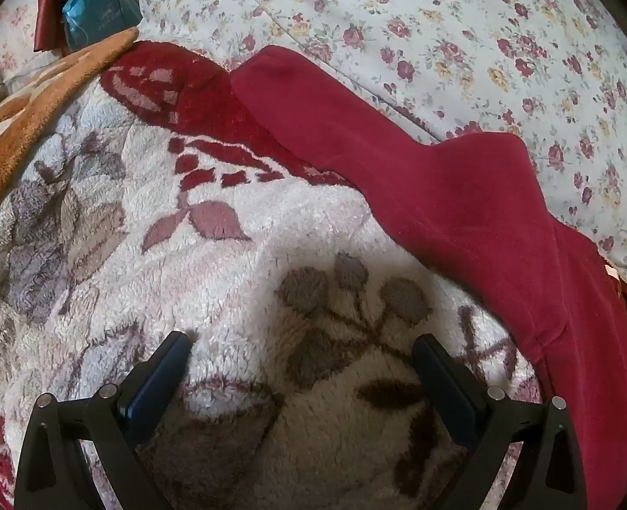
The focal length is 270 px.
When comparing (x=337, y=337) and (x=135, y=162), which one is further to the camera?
(x=135, y=162)

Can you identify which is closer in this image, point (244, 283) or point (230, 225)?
point (244, 283)

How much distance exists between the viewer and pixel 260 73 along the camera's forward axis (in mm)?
231

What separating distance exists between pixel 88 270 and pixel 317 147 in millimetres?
207

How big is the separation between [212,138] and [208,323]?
191 millimetres

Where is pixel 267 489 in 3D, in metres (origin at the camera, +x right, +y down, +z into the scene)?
(-0.014, 0.079, 0.062)

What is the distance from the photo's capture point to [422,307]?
118 mm

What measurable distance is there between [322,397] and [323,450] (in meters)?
0.02

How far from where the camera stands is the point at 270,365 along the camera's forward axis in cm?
9.1

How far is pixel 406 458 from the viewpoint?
7.2cm

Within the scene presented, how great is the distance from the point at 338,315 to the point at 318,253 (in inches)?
1.19

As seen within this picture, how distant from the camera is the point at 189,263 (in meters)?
0.13

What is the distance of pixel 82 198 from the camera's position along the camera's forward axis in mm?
145

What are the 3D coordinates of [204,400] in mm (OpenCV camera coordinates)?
(-38, 51, 77)

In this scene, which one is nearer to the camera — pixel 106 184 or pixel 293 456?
pixel 293 456

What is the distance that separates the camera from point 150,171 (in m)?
0.19

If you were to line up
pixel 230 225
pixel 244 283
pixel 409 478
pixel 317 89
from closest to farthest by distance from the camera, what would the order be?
pixel 409 478 < pixel 244 283 < pixel 230 225 < pixel 317 89

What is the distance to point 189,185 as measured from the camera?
18.9cm

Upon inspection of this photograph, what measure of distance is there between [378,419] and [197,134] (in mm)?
260

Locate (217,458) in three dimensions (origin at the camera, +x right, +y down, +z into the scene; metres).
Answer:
(-0.031, 0.067, 0.065)

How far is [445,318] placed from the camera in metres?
0.11

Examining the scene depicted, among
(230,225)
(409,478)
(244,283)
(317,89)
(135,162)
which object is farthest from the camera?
(317,89)

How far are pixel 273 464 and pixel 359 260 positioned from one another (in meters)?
0.10
